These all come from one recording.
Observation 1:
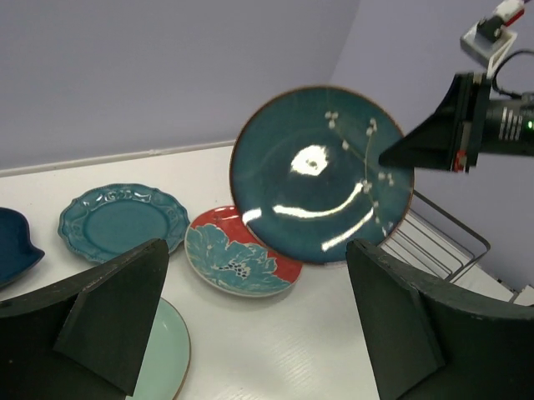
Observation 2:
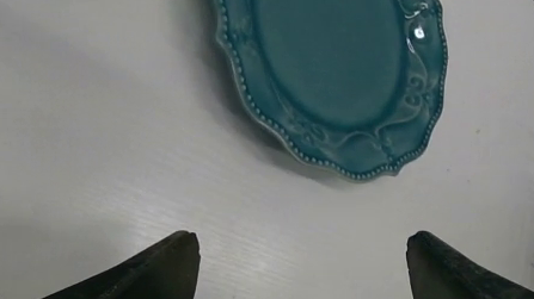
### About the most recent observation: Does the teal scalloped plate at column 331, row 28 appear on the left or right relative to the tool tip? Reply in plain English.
Right.

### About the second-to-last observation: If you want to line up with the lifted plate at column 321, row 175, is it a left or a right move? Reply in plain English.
The lifted plate at column 321, row 175? right.

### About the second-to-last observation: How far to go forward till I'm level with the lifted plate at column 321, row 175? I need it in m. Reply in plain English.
0.196 m along the approach axis.

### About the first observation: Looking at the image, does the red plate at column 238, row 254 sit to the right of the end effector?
no

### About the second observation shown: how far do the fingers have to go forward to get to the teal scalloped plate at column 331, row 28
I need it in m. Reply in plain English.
0.188 m forward.

